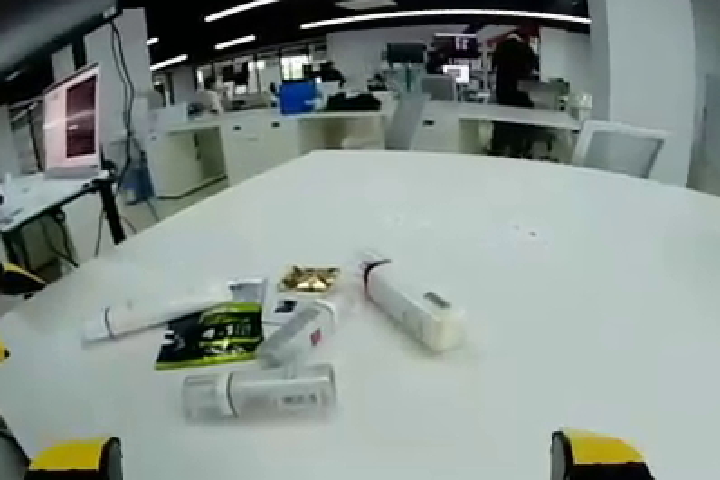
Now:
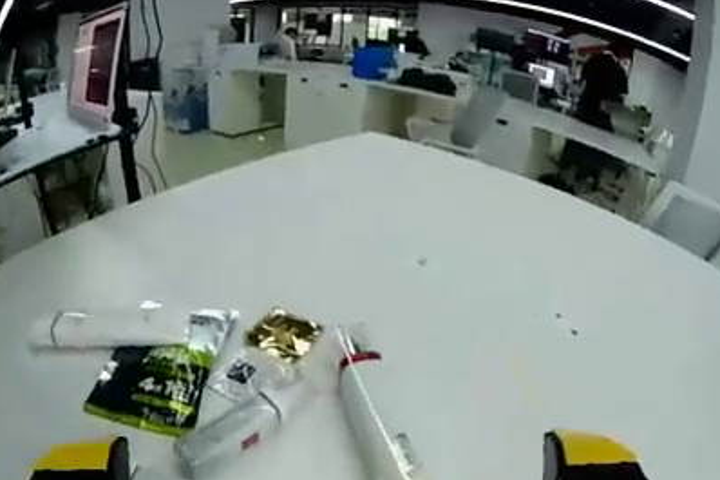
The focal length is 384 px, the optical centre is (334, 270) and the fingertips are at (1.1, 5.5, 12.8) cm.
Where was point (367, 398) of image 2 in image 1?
[394, 286]
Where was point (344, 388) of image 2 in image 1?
[373, 293]
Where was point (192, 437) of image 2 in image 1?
[270, 339]
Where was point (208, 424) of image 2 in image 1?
[277, 331]
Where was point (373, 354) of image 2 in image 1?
[386, 260]
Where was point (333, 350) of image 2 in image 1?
[353, 277]
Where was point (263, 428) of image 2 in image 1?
[322, 326]
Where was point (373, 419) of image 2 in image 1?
[403, 298]
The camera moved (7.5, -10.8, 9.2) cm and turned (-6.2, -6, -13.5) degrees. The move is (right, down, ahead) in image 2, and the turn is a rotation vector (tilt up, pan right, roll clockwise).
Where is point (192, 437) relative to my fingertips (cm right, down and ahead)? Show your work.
In image 1: (270, 339)
Lens distortion: too large to triangulate
Estimated depth ≈ 25.0 cm
Right of the camera ≈ -10.4 cm
Down from the camera ≈ 12.3 cm
From the fingertips = (right, down, depth) - fingertips = (-10.4, 12.3, 25.0) - (1.1, 5.5, 12.8) = (-11.5, 6.8, 12.2) cm
Between the fingers? no
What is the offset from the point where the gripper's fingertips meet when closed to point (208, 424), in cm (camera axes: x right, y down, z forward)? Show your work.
In image 1: (277, 331)
Lens distortion: too large to triangulate
Estimated depth ≈ 26.0 cm
Right of the camera ≈ -9.4 cm
Down from the camera ≈ 11.5 cm
From the fingertips = (right, down, depth) - fingertips = (-9.4, 11.5, 26.0) - (1.1, 5.5, 12.8) = (-10.5, 6.0, 13.2) cm
Between the fingers? no
